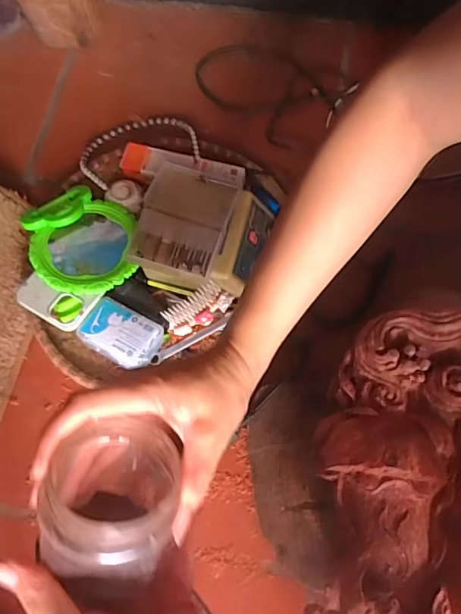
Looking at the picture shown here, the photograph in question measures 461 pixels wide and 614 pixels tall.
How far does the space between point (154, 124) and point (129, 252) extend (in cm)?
23.0

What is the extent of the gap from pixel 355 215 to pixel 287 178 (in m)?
0.33

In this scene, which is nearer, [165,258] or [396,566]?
[396,566]

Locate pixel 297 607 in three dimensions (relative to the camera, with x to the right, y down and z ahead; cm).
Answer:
(7.0, 31.4, 49.0)

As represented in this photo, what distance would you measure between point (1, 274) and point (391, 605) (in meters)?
0.52

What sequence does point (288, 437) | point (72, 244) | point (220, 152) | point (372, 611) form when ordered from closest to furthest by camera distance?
point (372, 611) → point (288, 437) → point (72, 244) → point (220, 152)

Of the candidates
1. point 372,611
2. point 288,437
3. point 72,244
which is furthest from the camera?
point 72,244

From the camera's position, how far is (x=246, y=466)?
1.707ft

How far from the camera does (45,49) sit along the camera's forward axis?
68.5cm

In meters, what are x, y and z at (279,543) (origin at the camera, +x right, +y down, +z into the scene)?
(0.050, 0.241, 0.479)

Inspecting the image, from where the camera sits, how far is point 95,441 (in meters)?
0.28

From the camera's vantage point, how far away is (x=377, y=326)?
336 mm

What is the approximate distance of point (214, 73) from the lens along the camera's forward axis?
2.202 feet

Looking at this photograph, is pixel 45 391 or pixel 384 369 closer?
pixel 384 369

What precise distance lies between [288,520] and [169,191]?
0.37 metres

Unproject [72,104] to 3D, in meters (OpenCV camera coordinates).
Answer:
(-0.225, -0.288, 0.667)

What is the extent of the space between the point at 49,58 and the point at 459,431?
28.28 inches

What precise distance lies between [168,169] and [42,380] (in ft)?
0.94

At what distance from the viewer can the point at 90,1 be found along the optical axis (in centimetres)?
65.1

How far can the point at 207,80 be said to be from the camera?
677 millimetres

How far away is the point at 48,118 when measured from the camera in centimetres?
65.6

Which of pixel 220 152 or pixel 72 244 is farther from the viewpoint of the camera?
pixel 220 152

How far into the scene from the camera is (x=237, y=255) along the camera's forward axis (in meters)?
0.52
